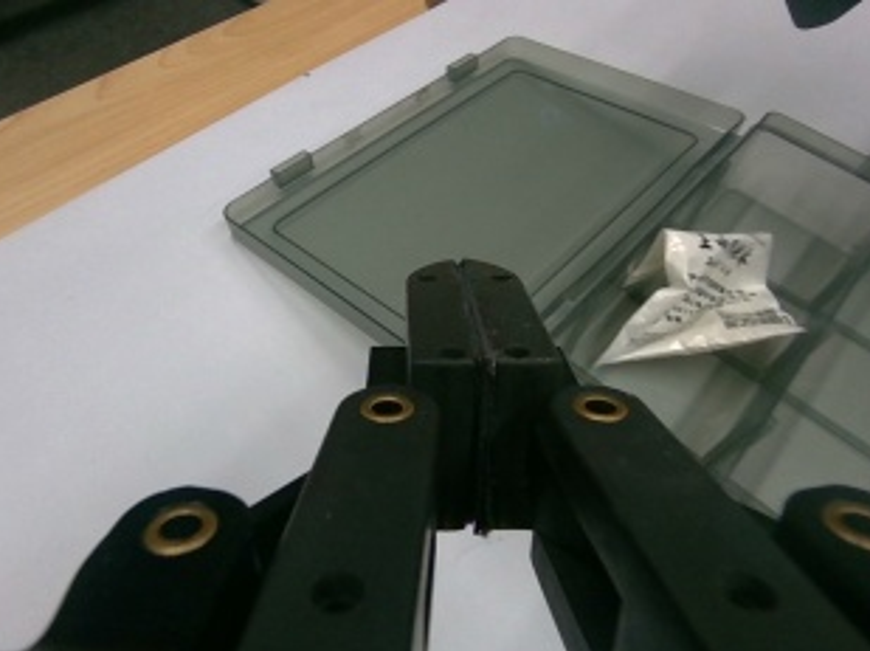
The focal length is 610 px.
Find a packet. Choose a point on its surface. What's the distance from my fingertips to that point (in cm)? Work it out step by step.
Where the fingertips would meet: at (471, 349), depth ≈ 11.2 cm
Packet: at (713, 311), depth ≈ 23.4 cm
Forward = object depth − fingertip depth = 23.4 − 11.2 = 12.2 cm
Right of the fingertips ≈ 10.4 cm
Down from the fingertips ≈ -1.2 cm
Distance = √(forward² + right² + down²) = √(12.2² + 10.4² + (-1.2)²) = 16.1 cm
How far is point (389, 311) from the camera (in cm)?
24.2
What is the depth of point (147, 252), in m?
0.25
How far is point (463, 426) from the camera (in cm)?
8.6
